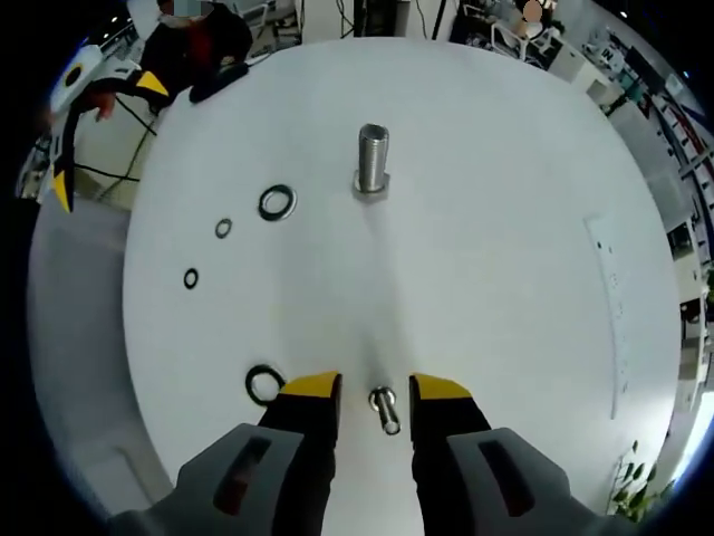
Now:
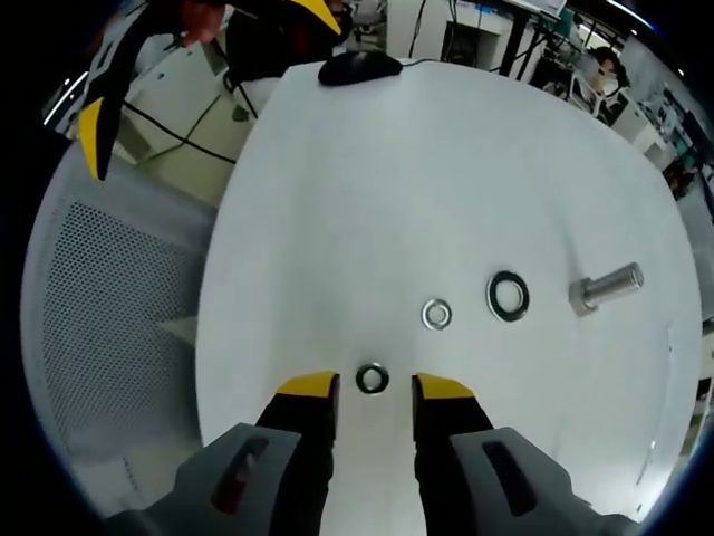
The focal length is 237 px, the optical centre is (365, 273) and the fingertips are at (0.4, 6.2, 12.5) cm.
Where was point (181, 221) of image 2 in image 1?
[115, 228]
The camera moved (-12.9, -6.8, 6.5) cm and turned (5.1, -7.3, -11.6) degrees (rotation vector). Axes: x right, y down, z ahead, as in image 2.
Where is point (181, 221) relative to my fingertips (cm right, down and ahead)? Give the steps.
Same point in image 1: (115, 228)
Lens distortion: too large to triangulate
Depth ≈ 15.4 cm
Right of the camera ≈ -15.7 cm
Down from the camera ≈ -4.4 cm
Offset = (right, down, depth) − fingertips = (-15.7, -4.4, 15.4) − (0.4, 6.2, 12.5) = (-16.1, -10.6, 2.9) cm
Between the fingers? no
